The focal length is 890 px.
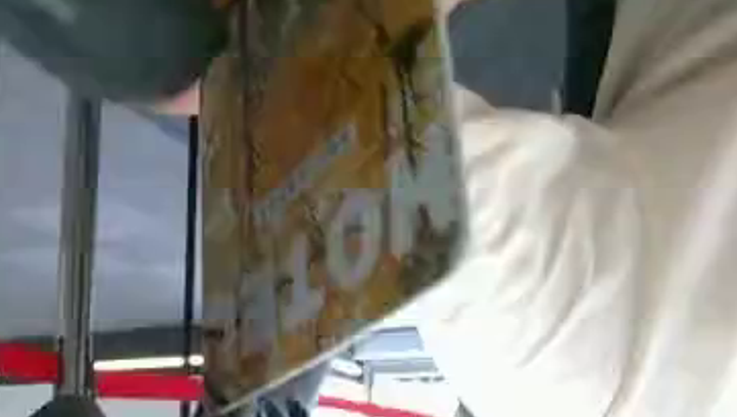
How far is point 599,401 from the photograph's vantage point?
634 millimetres

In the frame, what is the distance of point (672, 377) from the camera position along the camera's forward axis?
62.8 cm

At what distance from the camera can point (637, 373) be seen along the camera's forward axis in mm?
628

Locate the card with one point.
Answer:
(329, 111)

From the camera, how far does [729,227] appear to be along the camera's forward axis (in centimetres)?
63.1

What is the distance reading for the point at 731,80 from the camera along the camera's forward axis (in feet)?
2.123

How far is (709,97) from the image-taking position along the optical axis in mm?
649
